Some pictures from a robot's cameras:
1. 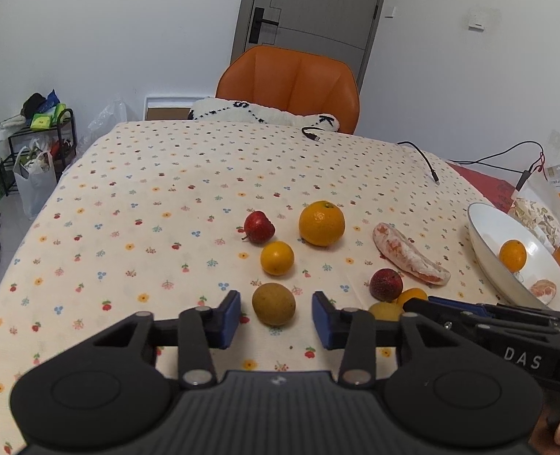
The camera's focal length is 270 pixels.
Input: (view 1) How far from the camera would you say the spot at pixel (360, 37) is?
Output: Around 142.1 cm
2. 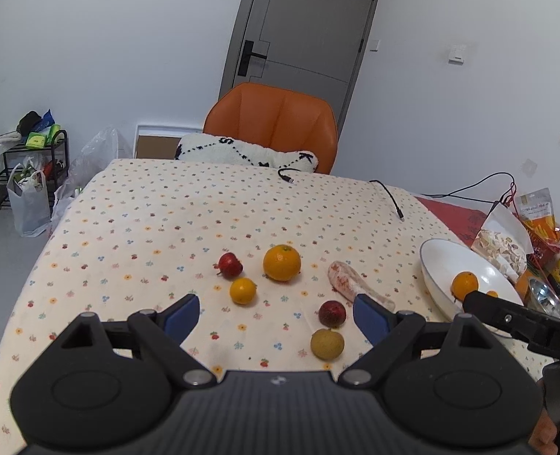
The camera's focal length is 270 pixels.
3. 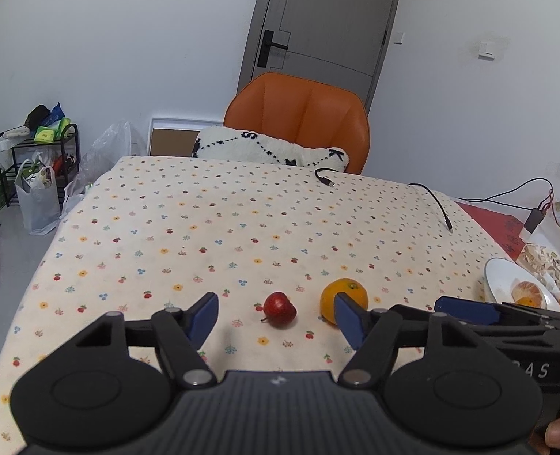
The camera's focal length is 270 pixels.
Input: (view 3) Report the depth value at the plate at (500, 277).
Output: Around 28.9 cm
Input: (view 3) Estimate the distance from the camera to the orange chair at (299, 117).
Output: Around 88.0 cm
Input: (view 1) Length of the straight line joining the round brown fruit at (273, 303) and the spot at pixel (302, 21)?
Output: Around 173.4 cm
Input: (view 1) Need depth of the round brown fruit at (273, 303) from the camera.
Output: Around 15.2 cm
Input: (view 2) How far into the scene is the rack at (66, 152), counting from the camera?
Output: Around 132.6 cm
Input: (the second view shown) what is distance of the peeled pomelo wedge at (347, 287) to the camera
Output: Around 27.3 cm
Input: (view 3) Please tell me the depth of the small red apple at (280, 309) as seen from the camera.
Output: Around 19.0 cm
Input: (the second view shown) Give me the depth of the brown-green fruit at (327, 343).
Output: Around 20.3 cm
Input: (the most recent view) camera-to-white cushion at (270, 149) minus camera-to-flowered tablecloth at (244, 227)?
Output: Around 50.0 cm
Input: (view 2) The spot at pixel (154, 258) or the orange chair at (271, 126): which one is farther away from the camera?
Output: The orange chair at (271, 126)
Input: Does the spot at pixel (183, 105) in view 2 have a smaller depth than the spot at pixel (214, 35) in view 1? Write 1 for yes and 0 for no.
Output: 0
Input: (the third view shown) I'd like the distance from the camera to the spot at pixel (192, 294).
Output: Around 20.4 cm
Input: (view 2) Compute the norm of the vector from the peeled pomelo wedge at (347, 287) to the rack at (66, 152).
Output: Around 189.1 cm
